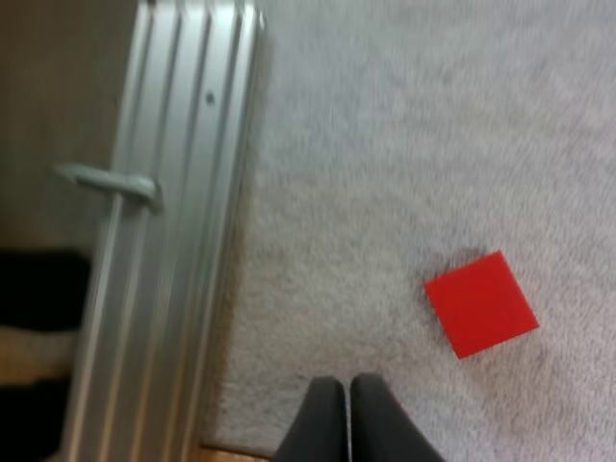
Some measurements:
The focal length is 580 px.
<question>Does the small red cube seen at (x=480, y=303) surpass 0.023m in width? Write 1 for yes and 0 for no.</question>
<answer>1</answer>
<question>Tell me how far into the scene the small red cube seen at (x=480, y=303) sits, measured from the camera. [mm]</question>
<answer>Around 273mm.</answer>
